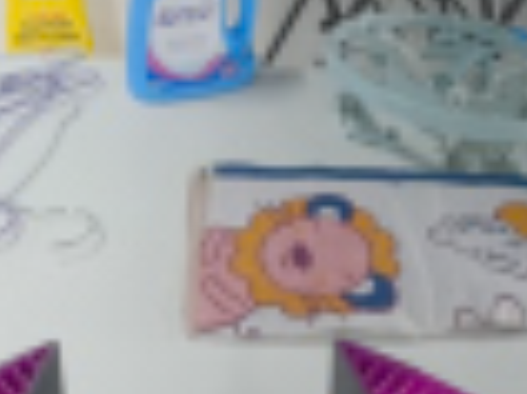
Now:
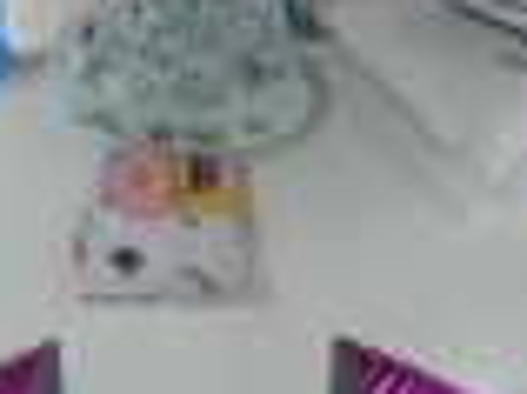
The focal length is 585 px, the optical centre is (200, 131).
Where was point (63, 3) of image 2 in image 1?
hidden
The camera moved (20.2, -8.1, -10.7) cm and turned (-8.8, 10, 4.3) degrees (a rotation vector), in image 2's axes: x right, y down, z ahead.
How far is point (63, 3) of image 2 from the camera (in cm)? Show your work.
Match in image 1: hidden, so can't triangulate
Depth ≈ 196.6 cm
